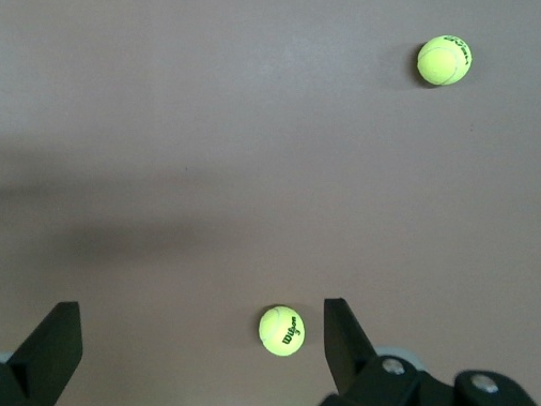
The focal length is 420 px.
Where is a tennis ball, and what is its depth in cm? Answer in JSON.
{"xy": [445, 59], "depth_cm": 54.8}
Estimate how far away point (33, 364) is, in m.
0.115
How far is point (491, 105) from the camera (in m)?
0.608
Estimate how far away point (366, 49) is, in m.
0.603
